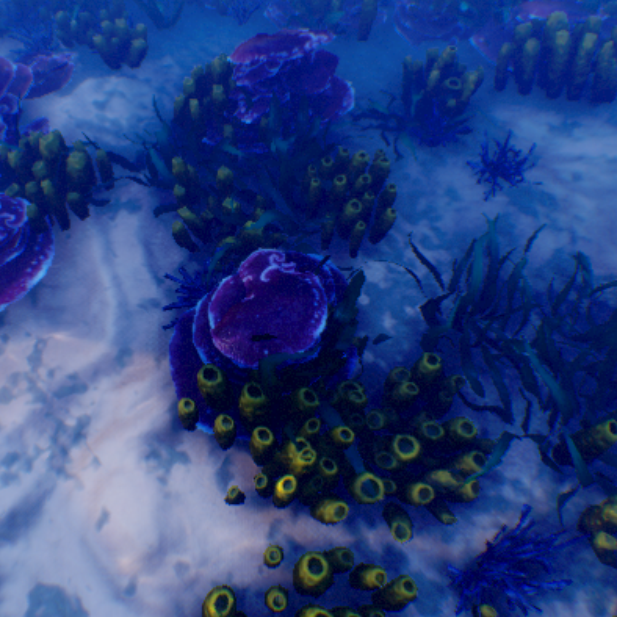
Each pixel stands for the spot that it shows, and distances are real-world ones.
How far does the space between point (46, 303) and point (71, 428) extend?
4.01 ft

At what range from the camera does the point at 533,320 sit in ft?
15.2

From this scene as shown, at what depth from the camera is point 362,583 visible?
3.13m

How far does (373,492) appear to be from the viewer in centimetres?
346

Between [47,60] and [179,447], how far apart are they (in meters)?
4.92

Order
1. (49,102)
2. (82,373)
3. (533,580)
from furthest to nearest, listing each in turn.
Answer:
(49,102), (82,373), (533,580)

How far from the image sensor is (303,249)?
14.7 ft

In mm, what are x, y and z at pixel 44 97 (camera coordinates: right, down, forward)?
(-3225, -2579, 5594)

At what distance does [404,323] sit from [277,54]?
2.81 m

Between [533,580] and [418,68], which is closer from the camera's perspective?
[533,580]

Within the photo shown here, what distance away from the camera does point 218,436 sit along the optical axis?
137 inches

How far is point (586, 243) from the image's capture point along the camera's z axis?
16.3 feet

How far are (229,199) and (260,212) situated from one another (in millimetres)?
308

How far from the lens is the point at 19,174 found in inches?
168

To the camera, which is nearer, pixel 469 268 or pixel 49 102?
pixel 469 268

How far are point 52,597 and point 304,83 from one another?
4928 millimetres

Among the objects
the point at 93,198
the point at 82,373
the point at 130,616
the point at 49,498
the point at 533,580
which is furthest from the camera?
the point at 93,198

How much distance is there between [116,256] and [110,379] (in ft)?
4.19

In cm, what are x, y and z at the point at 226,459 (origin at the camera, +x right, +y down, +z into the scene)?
(-63, 112, 373)

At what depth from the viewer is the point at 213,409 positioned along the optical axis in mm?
3722

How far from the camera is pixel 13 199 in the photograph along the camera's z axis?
13.6ft

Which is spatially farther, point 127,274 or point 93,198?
point 93,198

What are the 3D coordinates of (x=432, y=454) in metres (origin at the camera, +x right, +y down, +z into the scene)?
(0.88, 1.07, 3.93)
